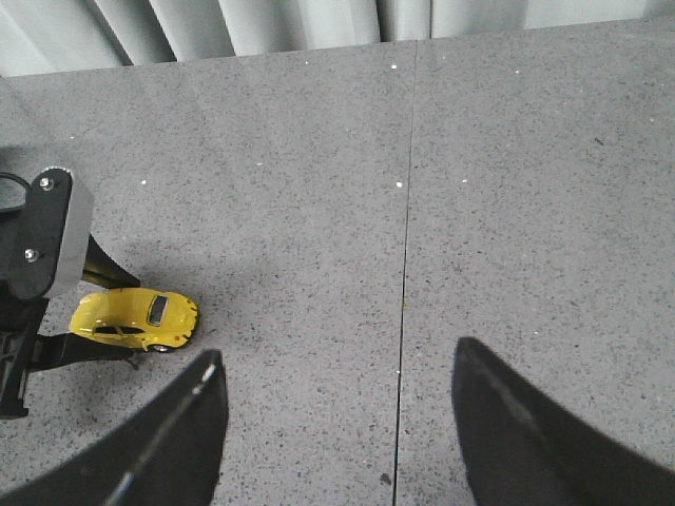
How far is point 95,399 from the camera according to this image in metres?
0.40

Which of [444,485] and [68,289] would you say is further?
[444,485]

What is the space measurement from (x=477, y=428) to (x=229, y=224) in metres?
0.41

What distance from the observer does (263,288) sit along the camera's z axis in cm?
43.4

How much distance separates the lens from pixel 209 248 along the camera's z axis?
472 mm

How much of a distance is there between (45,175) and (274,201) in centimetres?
21.9

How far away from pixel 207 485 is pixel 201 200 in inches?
17.26

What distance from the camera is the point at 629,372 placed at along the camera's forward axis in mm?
340

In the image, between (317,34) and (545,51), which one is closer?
(545,51)

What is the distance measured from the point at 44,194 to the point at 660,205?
1.437 feet

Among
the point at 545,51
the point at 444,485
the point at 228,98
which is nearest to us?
the point at 444,485

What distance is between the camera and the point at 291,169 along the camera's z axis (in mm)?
516

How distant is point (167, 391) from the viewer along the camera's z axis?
0.09 m

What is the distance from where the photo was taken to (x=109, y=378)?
16.06 inches

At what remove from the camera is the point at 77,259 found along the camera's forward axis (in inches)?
11.67

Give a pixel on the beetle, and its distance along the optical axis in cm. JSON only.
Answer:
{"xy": [132, 318], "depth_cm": 39.4}

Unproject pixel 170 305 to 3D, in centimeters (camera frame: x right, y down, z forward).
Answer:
(-12.8, 5.0, 40.7)

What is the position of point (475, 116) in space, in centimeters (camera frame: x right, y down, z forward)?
(13.9, -12.3, 51.4)
